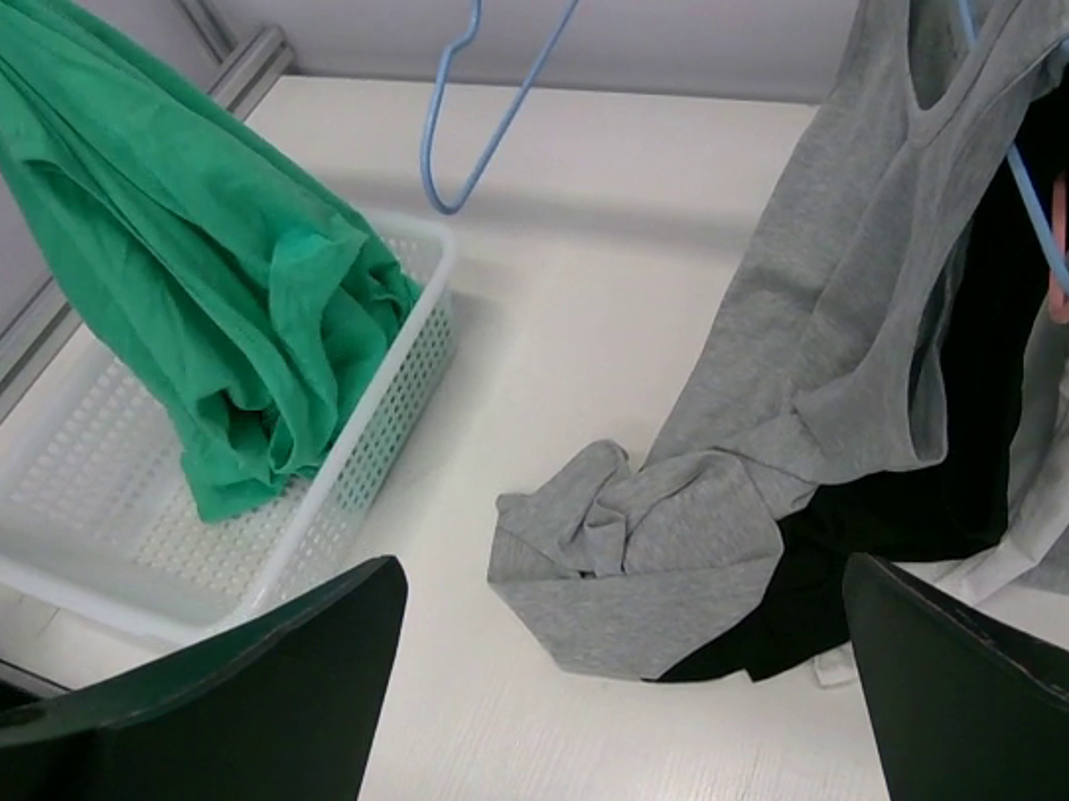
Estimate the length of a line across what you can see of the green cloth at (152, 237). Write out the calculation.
Physical size ~ 14.8 cm
Endpoints: (64, 291), (285, 157)
Apparent size = sqrt((285 - 64)**2 + (291 - 157)**2) = 258 px
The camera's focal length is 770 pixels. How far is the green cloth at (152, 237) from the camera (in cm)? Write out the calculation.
Distance from the camera = focal length * physical size / apparent size = 770 * 14.8 / 258 = 44.2 cm
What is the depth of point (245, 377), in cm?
50.2
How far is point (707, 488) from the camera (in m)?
0.476
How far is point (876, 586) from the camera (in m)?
0.135
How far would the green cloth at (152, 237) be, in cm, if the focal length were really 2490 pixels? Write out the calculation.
Distance from the camera = focal length * physical size / apparent size = 2490 * 14.8 / 258 = 142.8 cm
